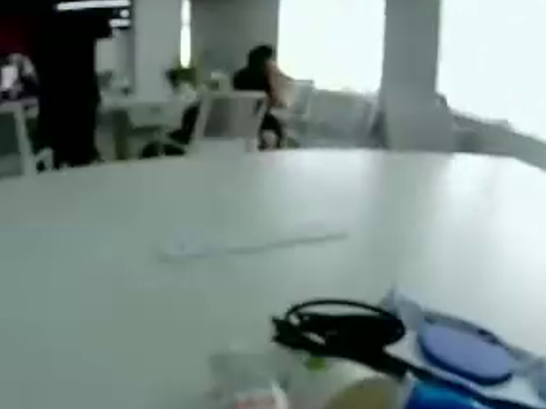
the desk near (x=71, y=309) camera distance: 0.4 m
the surface at (x=328, y=141) distance from viewpoint: 2.7 m
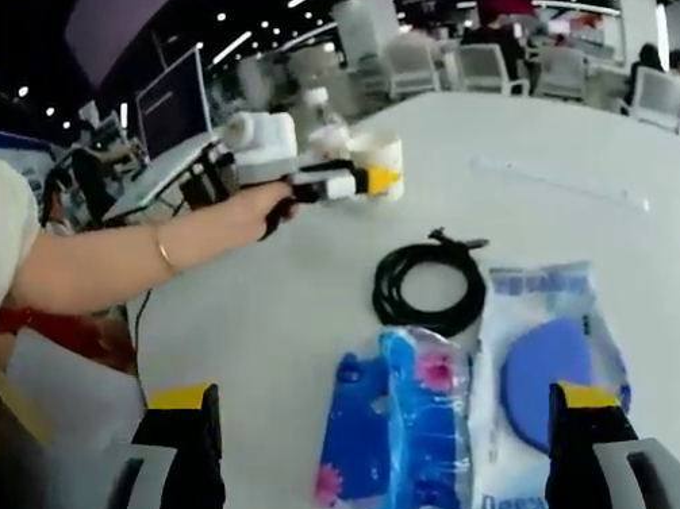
the surface at (x=192, y=54) camera distance: 0.5 m
the surface at (x=327, y=39) distance from viewpoint: 4.4 m
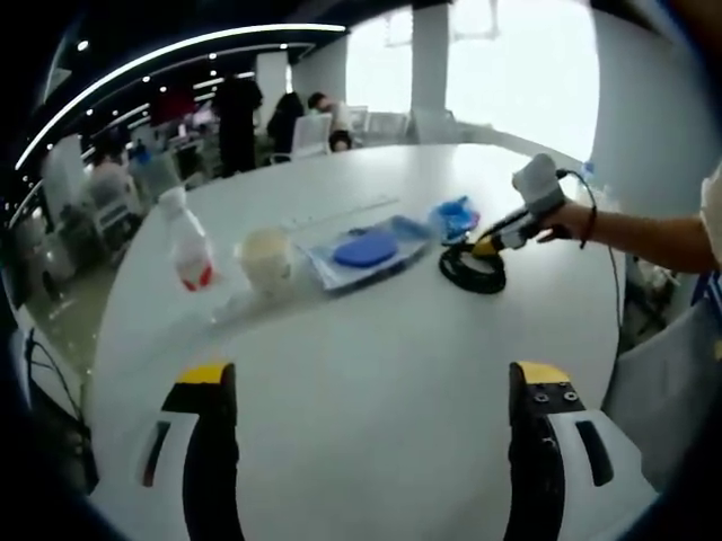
the surface at (x=212, y=291) camera distance: 0.3 m
the surface at (x=501, y=245) distance from viewpoint: 0.3 m
